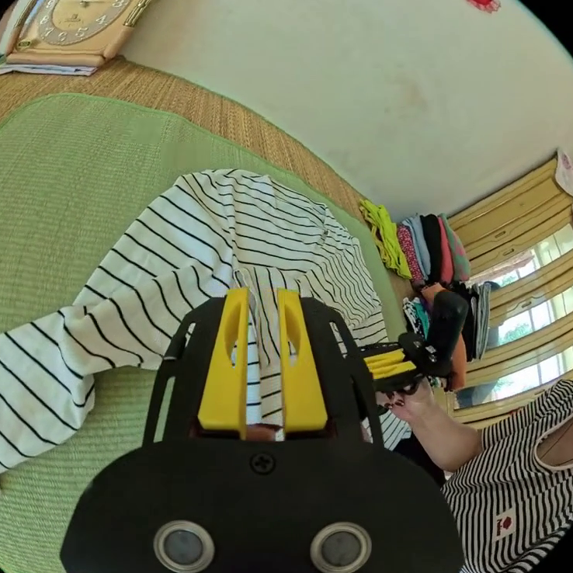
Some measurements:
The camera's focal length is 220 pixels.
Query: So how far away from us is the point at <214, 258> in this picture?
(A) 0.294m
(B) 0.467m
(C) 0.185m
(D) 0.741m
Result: A
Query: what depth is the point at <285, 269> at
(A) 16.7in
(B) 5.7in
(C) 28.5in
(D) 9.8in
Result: A
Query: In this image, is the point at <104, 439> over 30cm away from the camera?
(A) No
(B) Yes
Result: A
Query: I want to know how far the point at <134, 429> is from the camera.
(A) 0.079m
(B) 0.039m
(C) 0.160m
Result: C
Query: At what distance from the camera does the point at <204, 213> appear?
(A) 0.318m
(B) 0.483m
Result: A
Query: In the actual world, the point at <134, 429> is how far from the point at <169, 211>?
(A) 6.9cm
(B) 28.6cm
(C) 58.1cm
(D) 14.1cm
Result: B
